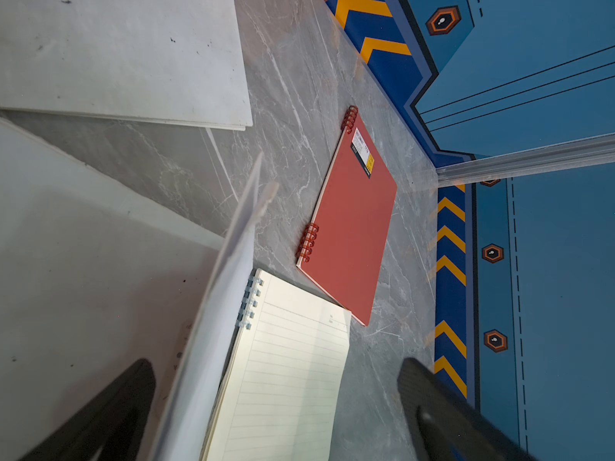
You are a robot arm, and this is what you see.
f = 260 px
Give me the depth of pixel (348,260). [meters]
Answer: Its depth is about 0.378 meters.
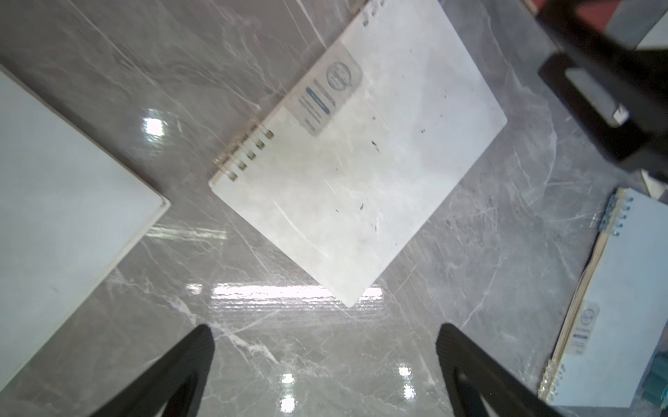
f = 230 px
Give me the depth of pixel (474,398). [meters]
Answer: Its depth is about 0.081 meters.
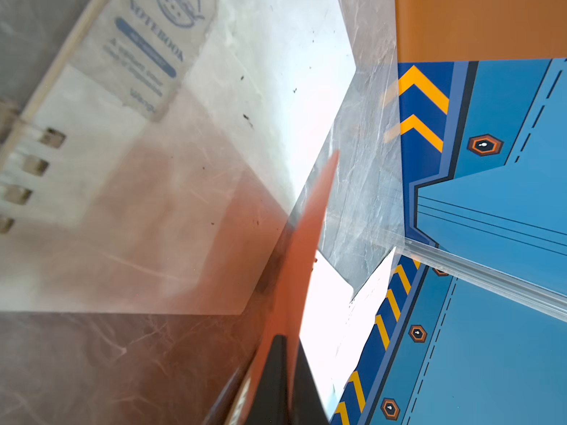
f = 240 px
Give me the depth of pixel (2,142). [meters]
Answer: Its depth is about 0.077 meters.
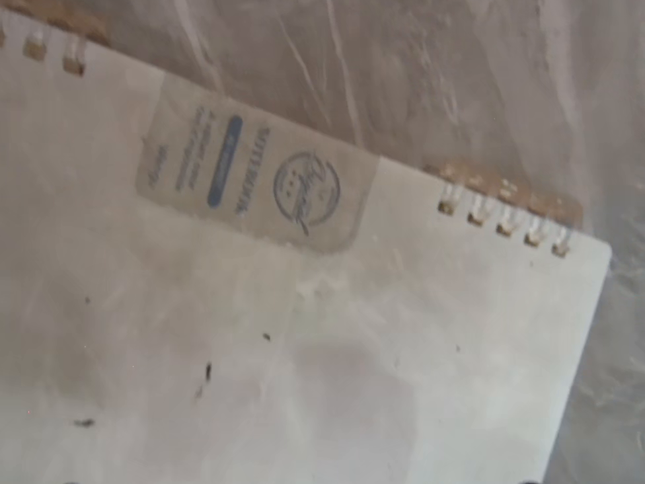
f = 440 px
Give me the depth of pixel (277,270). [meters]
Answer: Its depth is about 0.131 meters.
